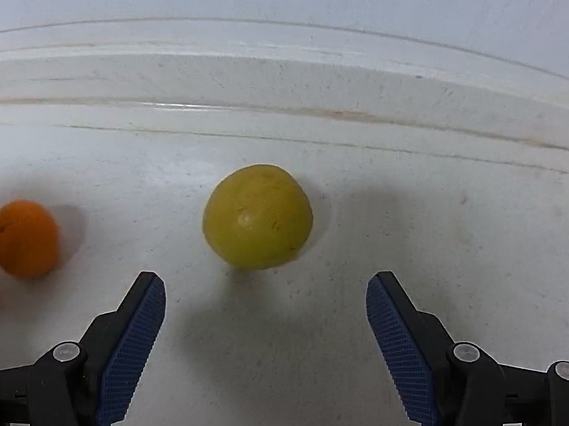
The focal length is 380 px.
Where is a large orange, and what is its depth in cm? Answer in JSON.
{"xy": [24, 241], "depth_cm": 15.2}
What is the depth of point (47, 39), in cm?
23.9
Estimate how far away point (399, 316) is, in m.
0.090
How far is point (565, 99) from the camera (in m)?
0.235
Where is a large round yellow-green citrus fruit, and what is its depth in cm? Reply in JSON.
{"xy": [258, 217], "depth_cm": 15.7}
